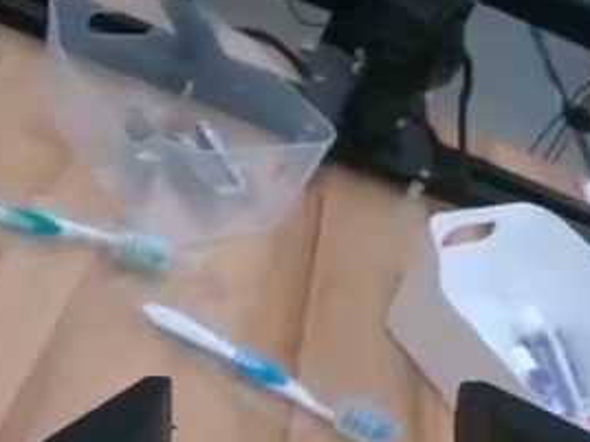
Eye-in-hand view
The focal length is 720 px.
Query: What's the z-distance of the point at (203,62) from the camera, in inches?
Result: approx. 23.8 in
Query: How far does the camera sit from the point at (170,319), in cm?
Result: approx. 40.3 cm
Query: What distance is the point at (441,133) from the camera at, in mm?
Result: approx. 748 mm
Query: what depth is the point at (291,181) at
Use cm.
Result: approx. 48.9 cm
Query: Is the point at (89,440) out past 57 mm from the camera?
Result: yep
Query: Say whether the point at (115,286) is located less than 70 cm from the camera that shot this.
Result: yep
